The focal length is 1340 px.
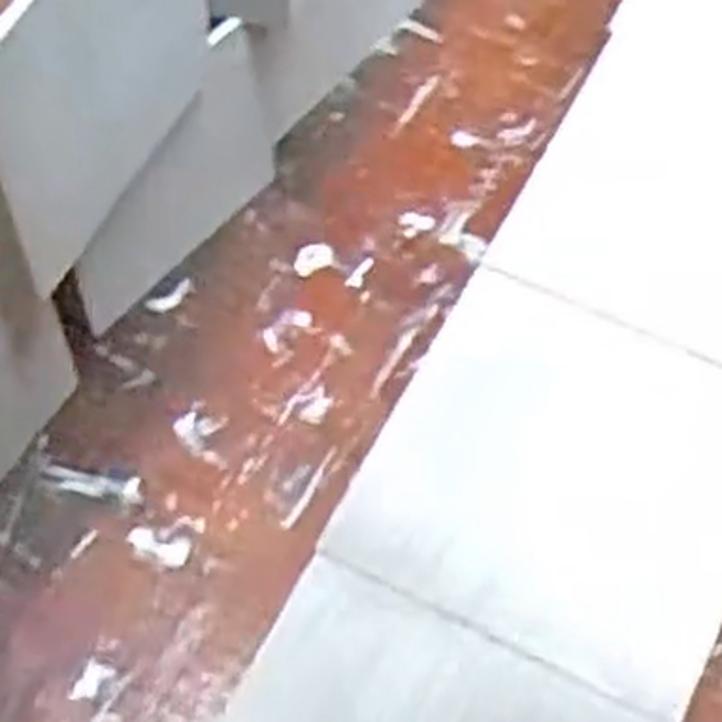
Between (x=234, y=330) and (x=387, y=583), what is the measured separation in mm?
195

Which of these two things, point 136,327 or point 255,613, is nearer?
point 255,613

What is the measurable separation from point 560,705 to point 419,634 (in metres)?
0.042

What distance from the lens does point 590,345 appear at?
0.418m

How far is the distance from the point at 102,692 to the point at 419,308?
0.659 ft

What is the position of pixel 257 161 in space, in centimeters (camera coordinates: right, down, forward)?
(-4.5, -8.6, 57.4)

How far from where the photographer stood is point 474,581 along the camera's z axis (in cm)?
37.9

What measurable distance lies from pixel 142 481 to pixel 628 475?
0.652 feet

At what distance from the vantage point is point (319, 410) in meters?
0.529

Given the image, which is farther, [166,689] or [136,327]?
[136,327]

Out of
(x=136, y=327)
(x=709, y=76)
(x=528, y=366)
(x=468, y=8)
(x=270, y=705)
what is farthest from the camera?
(x=468, y=8)

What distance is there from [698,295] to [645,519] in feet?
0.269

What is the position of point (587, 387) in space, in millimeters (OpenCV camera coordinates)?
(68, 8, 411)

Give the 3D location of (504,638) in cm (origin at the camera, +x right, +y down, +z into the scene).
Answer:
(3.9, 7.6, 37.1)

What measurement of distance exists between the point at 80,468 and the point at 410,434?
0.550ft

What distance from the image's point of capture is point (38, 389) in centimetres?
51.5

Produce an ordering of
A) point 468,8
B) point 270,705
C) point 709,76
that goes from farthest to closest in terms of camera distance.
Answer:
point 468,8, point 709,76, point 270,705

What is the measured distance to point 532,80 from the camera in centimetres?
61.8

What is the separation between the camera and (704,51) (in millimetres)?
477

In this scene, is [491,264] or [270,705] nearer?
[270,705]

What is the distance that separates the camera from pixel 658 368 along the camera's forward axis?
1.360ft

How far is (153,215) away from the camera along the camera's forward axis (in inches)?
20.69

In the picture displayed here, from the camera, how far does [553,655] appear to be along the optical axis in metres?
0.369
